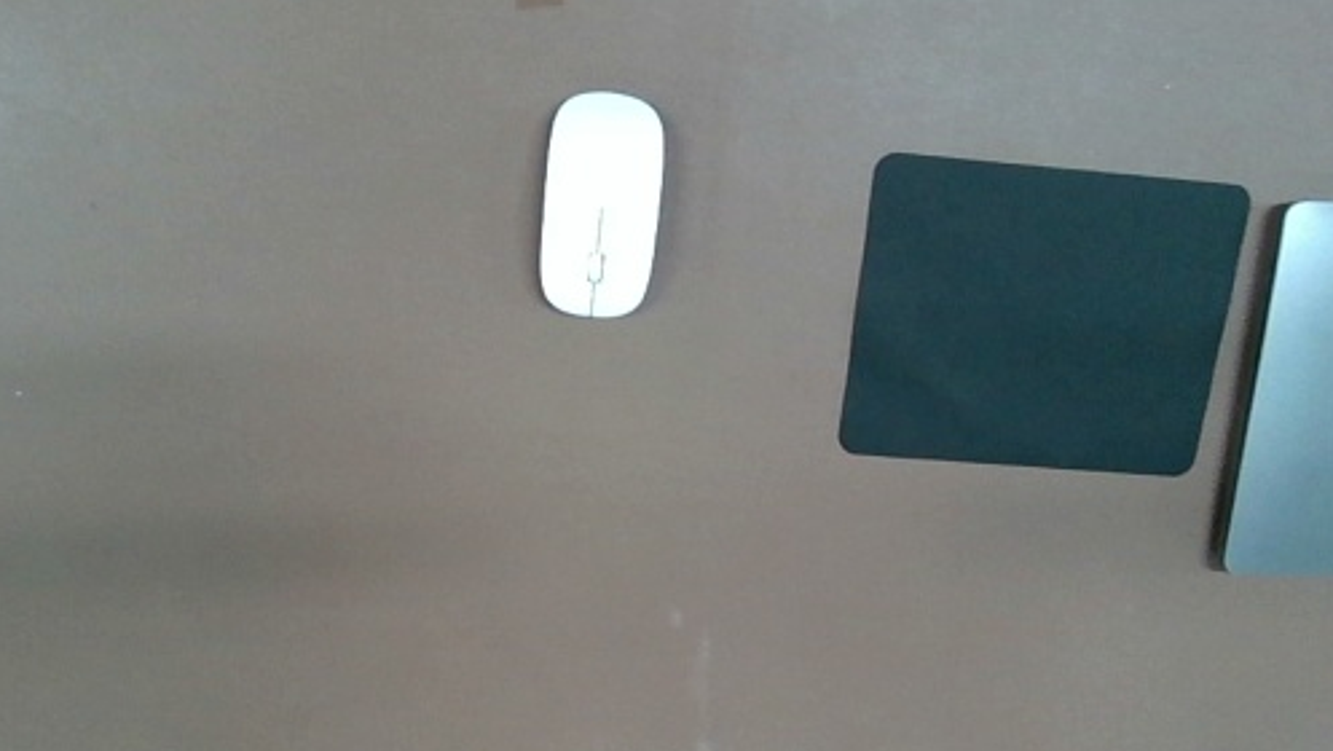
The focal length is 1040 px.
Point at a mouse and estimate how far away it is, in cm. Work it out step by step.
Location: (604, 138)
Edge pixels: (591, 318), (611, 93)
Size in the image = √((611 − 591)² + (318 − 93)²) = 226 px
True size ≈ 11.3 cm
Distance from the camera = focal length × true size / size in the image = 1040 × 11.3 / 226 = 52.0 cm
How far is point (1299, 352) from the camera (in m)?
0.57
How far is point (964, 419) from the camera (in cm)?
57.5
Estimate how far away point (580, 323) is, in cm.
55.4
